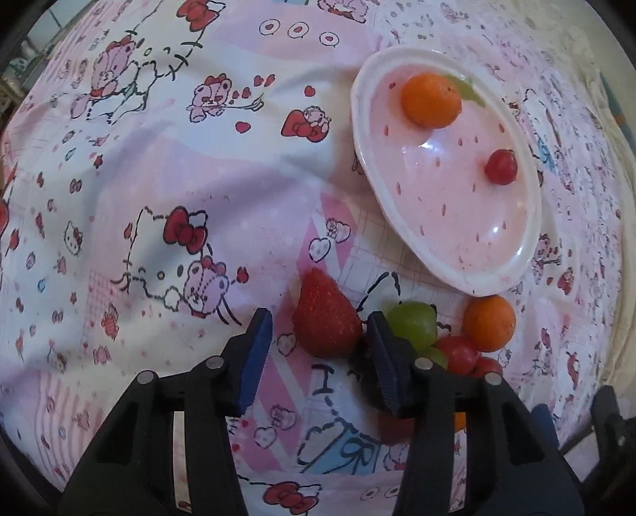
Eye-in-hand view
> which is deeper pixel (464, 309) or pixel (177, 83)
pixel (464, 309)
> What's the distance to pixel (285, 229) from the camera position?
12.3 centimeters
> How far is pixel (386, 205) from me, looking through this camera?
11.7 centimeters
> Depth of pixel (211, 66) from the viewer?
11.4 centimeters
